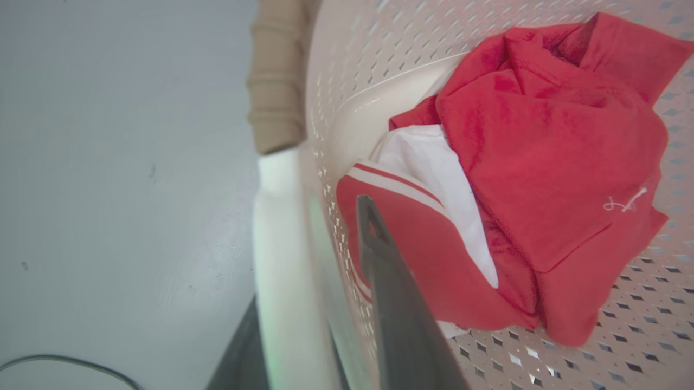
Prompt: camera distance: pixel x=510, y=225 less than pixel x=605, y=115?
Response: yep

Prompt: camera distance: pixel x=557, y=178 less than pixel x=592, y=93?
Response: yep

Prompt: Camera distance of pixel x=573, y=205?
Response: 173 mm

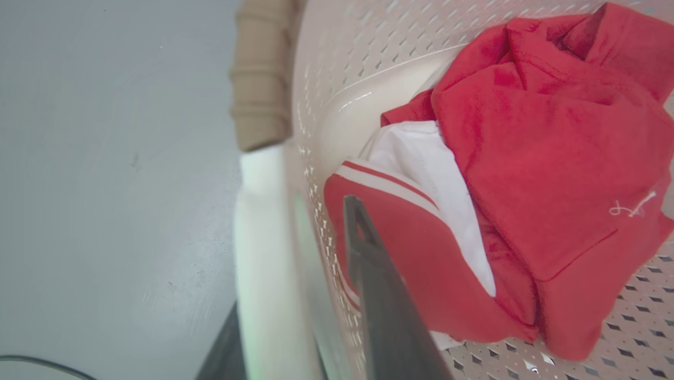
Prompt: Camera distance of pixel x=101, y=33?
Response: 372 mm

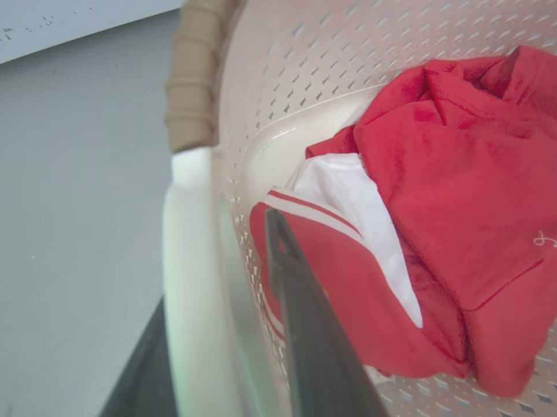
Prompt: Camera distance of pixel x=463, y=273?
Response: 176 mm

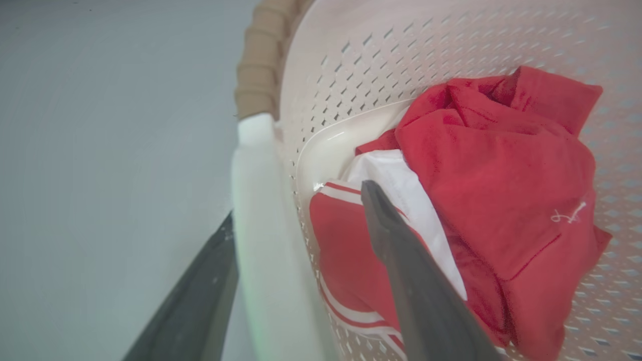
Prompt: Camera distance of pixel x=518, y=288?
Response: 145 mm

